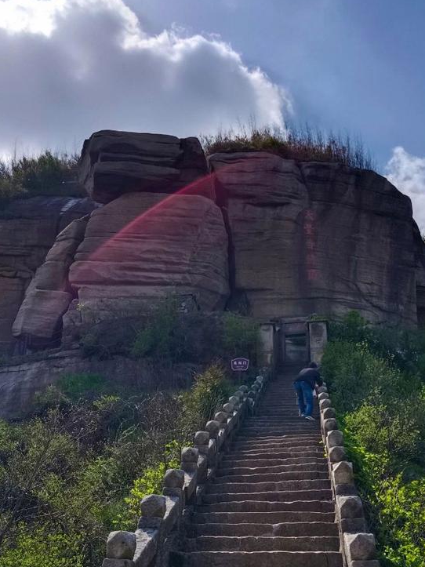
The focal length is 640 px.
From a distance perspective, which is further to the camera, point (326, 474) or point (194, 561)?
point (326, 474)

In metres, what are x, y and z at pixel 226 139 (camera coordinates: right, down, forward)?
(0.77, -7.70, 35.38)

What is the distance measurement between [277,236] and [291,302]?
331 centimetres

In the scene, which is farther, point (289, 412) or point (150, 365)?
point (150, 365)

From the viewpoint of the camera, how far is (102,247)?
28.7 metres

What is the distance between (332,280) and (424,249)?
7.94m

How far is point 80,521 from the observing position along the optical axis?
10726mm

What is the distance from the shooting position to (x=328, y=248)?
30.5 meters

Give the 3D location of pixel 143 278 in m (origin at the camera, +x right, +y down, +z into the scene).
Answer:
(-2.97, -0.18, 27.99)

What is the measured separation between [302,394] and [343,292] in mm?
14964

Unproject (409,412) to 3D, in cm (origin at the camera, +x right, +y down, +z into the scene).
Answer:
(427, 278, 1357)

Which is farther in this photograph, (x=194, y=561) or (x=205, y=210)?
(x=205, y=210)

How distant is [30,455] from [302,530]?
280 inches

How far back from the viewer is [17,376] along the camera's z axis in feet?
78.0

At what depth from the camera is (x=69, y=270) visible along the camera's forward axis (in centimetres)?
2901

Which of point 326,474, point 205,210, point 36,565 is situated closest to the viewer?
point 36,565

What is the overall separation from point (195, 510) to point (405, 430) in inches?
195

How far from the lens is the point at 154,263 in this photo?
28.3 meters

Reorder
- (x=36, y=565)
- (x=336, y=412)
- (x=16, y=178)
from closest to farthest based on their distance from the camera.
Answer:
(x=36, y=565) → (x=336, y=412) → (x=16, y=178)

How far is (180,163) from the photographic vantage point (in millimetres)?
31038

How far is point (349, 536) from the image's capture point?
24.4 feet

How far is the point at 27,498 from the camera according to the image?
490 inches

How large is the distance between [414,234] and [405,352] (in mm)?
11176
